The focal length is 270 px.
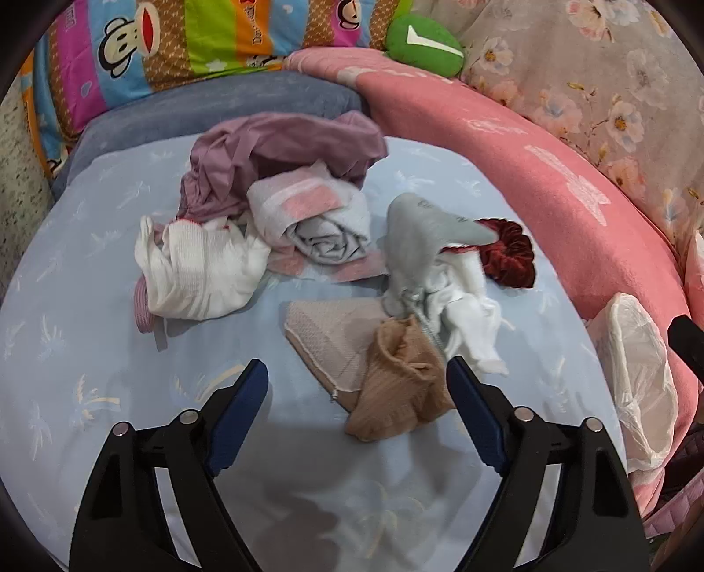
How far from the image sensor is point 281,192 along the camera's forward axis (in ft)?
0.471

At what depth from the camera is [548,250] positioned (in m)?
0.371

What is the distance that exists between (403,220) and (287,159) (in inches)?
3.27

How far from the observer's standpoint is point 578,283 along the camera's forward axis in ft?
1.127

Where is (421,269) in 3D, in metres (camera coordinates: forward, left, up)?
(0.139, -0.033, 0.009)

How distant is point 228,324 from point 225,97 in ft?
1.929

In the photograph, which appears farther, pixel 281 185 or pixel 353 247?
pixel 353 247

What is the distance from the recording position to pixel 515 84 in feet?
2.333

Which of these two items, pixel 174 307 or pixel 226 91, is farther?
pixel 226 91

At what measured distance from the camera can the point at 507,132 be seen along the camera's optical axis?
0.438m

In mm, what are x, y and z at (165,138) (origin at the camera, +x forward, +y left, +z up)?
(330, 338, 262)

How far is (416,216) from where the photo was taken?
150 mm

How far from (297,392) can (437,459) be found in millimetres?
88

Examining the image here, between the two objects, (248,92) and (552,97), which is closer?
(248,92)

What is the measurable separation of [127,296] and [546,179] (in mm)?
551

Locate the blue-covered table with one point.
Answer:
(79, 308)

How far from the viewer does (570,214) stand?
322mm

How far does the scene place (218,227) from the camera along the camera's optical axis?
0.174 meters
